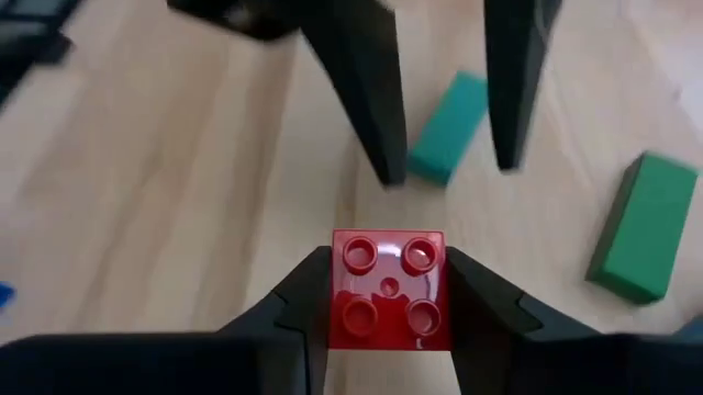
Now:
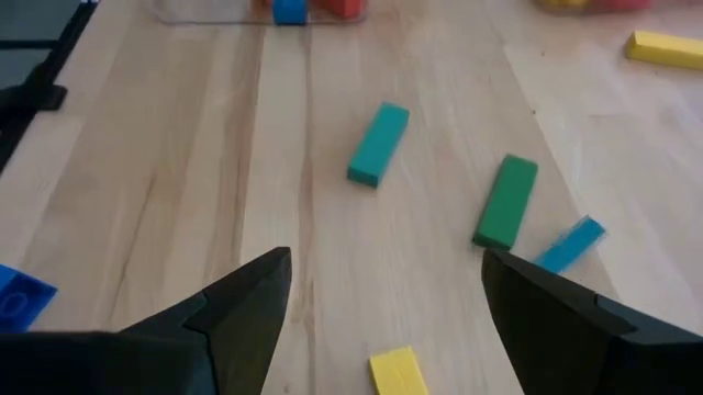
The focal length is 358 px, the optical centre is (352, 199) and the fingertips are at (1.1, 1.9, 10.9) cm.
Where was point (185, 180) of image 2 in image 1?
[192, 159]
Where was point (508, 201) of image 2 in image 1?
[650, 221]
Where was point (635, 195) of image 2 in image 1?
out of view
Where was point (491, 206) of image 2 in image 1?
[623, 229]
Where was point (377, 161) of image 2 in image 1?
[447, 150]
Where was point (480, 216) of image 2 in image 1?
[601, 239]
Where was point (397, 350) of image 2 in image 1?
out of view
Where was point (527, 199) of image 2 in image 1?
[684, 221]
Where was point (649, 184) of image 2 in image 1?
out of view
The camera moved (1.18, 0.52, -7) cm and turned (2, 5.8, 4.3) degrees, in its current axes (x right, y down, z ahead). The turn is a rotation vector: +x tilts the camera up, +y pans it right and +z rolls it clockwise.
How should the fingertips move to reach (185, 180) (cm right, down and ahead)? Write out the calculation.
Same point in image 1: (192, 159)
Lens distortion: small
Without the rotation = (192, 159) rotated by (-2, -5.8, -4.3) degrees = (145, 184)
Disparity in x = 145 − 185 = -40 px
Pixels from centre = 145 − 352 = -207 px
Depth = (focal length × move right − pixels from centre × move ahead) / disparity = (358 × 1.18 − (-207) × (-7)) / (-40) = (422.44 − 1449) / (-40) = -1026.56 / (-40) = 25.7 cm
Right of the camera ≈ -12.2 cm
Down from the camera ≈ -1.4 cm
From the fingertips = (right, down, depth) − fingertips = (-12.2, -1.4, 25.7) − (1.1, 1.9, 10.9) = (-13.3, -3.3, 14.8) cm
Is that point where the fingertips would close? no
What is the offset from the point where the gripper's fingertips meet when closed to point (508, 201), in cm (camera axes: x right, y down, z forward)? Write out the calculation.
Same point in image 1: (650, 221)
Lens distortion: small
Without the rotation = (650, 221) rotated by (-2, -5.8, -4.3) degrees = (595, 212)
Disparity in x = 595 − 508 = 87 px
Pixels from centre = 595 − 352 = 243 px
Depth = (focal length × move right − pixels from centre × move ahead) / disparity = (358 × 1.18 − 243 × (-7)) / 87 = (422.44 − (-1701)) / 87 = 2123.44 / 87 = 24.4 cm
Right of the camera = (x − centre x) × depth / focal length = (508 − 352) × 24.4 / 358 = 10.6 cm
Down from the camera = (y − centre y) × depth / focal length = (201 − 199) × 24.4 / 358 = 0.1 cm
From the fingertips = (right, down, depth) − fingertips = (10.6, 0.1, 24.4) − (1.1, 1.9, 10.9) = (9.5, -1.8, 13.5) cm
Is that point where the fingertips would close? no
